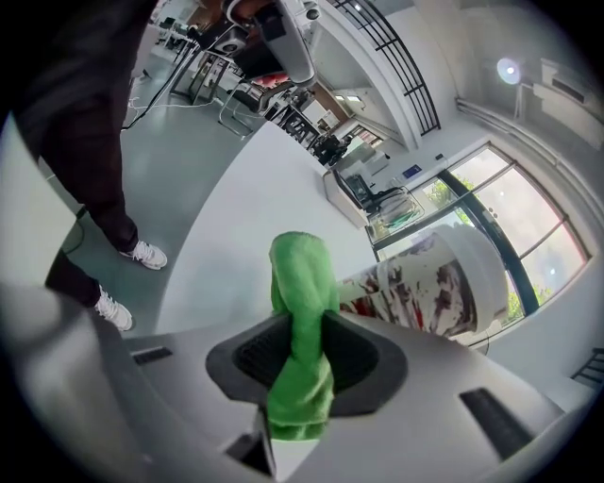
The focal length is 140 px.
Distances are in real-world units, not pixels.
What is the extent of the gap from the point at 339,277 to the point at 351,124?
742.7 centimetres

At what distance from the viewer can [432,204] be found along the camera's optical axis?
2577mm

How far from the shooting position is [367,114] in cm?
428.1

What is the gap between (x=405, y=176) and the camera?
9.989 ft

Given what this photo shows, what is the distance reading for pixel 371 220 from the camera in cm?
379.4

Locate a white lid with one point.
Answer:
(482, 274)

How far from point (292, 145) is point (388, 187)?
146.94 inches

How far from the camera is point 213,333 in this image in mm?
96

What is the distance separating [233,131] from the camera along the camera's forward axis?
1.51 m

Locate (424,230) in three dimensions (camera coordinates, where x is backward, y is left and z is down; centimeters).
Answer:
(-255.7, -250.8, -19.2)

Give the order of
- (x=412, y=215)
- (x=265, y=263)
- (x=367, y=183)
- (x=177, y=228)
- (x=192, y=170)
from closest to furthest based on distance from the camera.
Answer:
(x=265, y=263), (x=177, y=228), (x=192, y=170), (x=412, y=215), (x=367, y=183)

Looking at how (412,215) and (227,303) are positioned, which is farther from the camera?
(412,215)

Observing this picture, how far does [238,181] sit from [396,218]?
3286 millimetres

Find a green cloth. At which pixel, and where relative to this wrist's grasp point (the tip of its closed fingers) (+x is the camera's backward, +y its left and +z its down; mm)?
(301, 321), offset (10, -3, 7)

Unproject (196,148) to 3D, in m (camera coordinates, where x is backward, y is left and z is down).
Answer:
(-1.016, 1.058, -0.871)

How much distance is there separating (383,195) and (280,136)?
320.1cm

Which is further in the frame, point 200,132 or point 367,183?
point 367,183

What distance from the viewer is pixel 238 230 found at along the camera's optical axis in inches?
6.64

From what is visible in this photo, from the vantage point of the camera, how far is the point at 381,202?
294.2 centimetres
